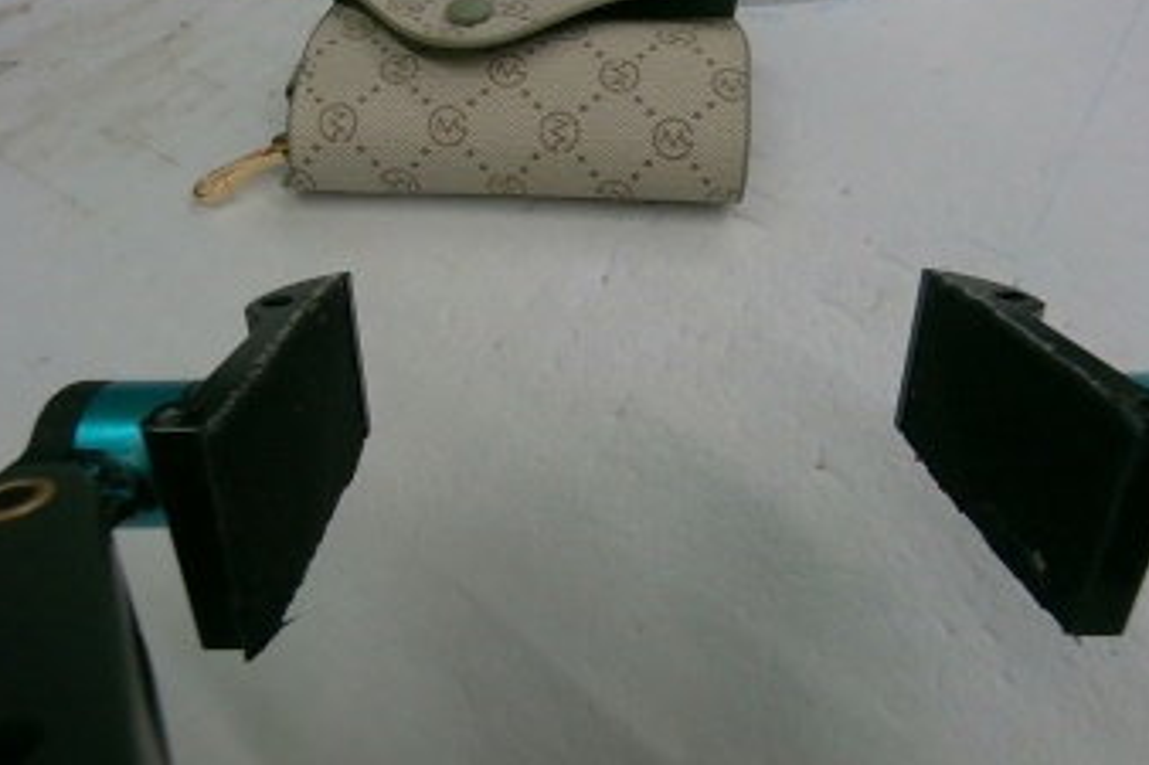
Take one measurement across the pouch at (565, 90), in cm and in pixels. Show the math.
Real span: about 10.0 cm
Edges: (290, 90), (749, 90)
Span in the image = 749 - 290 = 459 px
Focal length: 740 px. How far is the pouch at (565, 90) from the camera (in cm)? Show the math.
Depth = focal length * real span / span in the image = 740 * 10.0 / 459 = 16.1 cm
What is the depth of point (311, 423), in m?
0.09
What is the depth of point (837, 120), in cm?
18.8
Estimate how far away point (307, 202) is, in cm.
17.4
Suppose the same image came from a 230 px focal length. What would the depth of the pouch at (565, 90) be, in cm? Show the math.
Depth = focal length * real span / span in the image = 230 * 10.0 / 459 = 5.0 cm
